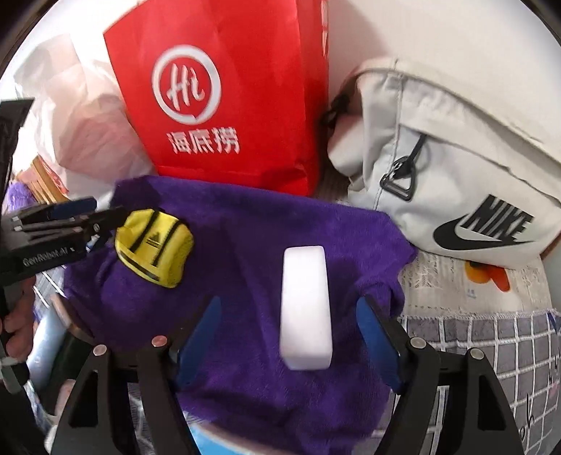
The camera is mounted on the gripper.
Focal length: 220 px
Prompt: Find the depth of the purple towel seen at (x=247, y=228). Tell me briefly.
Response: About 23.8 centimetres.

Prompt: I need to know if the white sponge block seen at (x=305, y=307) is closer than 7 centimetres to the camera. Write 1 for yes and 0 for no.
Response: 0

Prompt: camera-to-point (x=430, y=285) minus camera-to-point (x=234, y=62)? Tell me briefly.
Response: 3.8 centimetres farther.

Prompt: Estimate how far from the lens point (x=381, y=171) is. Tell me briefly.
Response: Its depth is about 18.8 centimetres.

